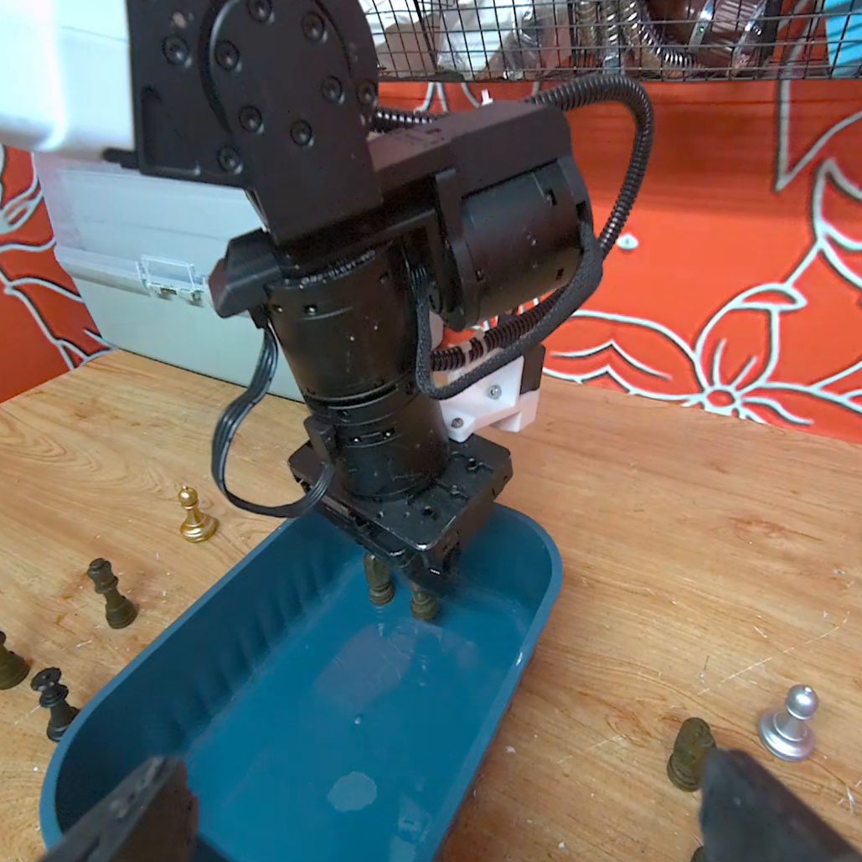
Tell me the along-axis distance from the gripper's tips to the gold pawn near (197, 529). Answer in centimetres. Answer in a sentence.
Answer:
Measured along the approach axis, the fingertips are short of the gold pawn near (197, 529) by 31.3 centimetres.
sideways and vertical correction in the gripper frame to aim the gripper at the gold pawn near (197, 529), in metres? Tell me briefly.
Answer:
Move 0.200 metres left and 0.156 metres down.
